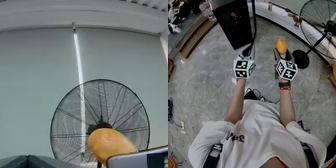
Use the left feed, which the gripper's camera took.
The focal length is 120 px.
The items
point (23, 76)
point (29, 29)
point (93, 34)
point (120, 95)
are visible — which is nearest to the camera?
point (120, 95)

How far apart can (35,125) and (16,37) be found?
5.046ft

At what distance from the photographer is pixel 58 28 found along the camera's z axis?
83.37 inches

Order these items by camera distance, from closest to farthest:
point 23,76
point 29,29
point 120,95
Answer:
point 120,95, point 23,76, point 29,29

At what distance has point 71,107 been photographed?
0.89 metres

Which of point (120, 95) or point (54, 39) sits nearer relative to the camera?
point (120, 95)

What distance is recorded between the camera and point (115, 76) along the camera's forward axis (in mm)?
2131

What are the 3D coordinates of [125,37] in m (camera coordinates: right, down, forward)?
(0.802, -0.861, 2.439)

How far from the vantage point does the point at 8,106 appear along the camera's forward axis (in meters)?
1.52

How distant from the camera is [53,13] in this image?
1.92 meters

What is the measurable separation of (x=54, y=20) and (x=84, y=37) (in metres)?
0.57

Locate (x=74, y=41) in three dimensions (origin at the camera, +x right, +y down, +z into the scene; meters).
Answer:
(-0.129, -0.724, 2.127)

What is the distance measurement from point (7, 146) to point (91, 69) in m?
1.72

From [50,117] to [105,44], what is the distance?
1.53 m

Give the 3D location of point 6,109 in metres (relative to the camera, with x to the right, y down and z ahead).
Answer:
(-1.076, 0.370, 1.504)

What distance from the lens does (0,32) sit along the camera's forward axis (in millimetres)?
1800

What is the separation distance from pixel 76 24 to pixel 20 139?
209.5cm

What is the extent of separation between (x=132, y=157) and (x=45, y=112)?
1.67m

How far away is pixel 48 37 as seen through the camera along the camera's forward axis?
201.1cm

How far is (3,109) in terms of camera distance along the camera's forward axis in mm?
1488

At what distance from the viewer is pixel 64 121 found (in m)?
0.84
